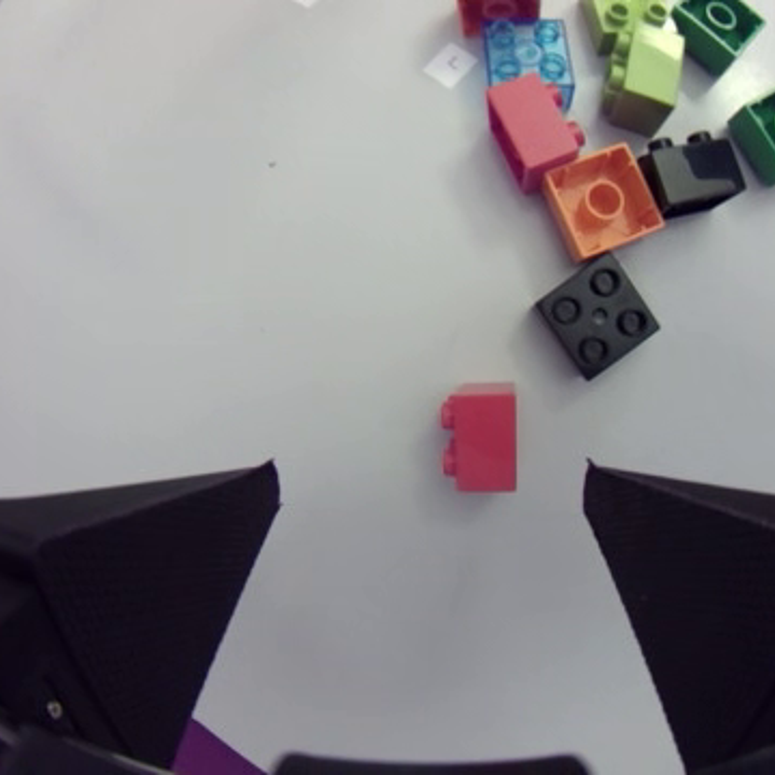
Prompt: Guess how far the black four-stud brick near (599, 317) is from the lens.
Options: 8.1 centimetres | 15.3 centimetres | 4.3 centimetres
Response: 15.3 centimetres

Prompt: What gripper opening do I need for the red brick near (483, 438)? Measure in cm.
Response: 2.1 centimetres.

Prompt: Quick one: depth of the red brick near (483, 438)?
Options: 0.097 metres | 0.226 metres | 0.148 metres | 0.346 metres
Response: 0.148 metres

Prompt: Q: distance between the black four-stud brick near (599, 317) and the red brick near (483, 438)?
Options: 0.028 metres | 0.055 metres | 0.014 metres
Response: 0.055 metres

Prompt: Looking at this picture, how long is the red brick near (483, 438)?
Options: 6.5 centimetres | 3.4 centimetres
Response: 3.4 centimetres

